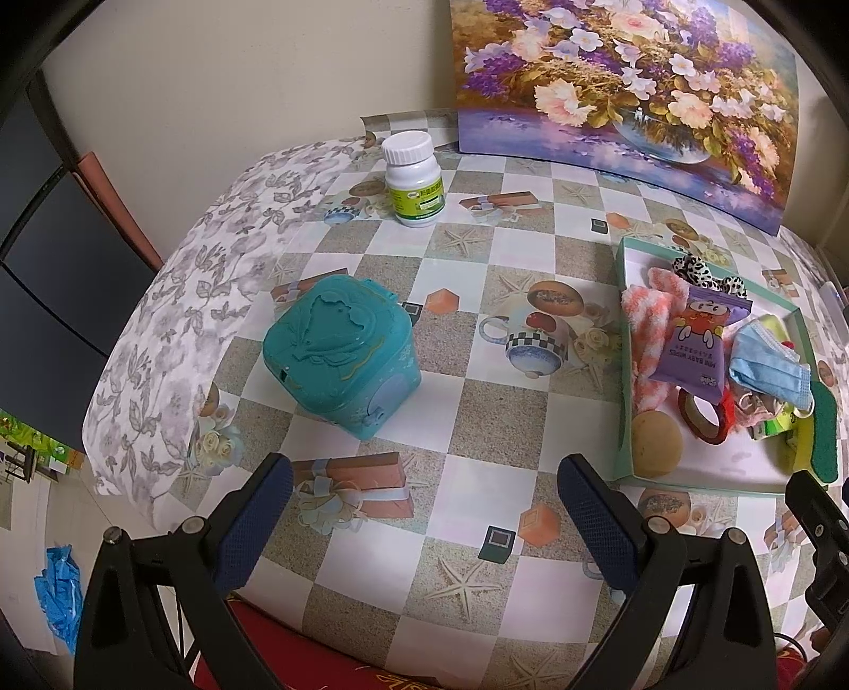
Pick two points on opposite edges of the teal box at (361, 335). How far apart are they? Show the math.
True size: about 8.5 cm
Opposite edges: (300, 405), (396, 297)
Apparent size = sqrt((396 - 300)^2 + (405 - 297)^2) = 144 px
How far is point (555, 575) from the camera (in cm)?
17.3
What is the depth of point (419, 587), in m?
0.18
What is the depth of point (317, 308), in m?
0.19
